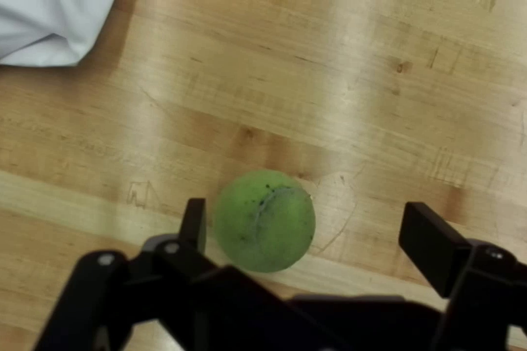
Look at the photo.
The distance separating the tennis ball @ (265, 217) and the white cloth @ (35, 33) is roughly 19.1 centimetres.
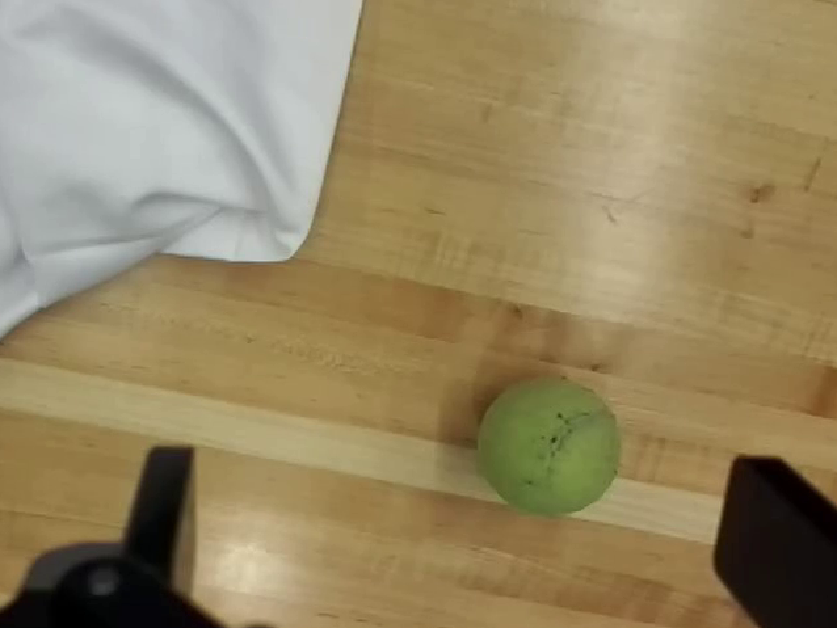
The distance separating the white cloth @ (156, 26) and the tennis ball @ (546, 452) is roughly 25.1 centimetres.
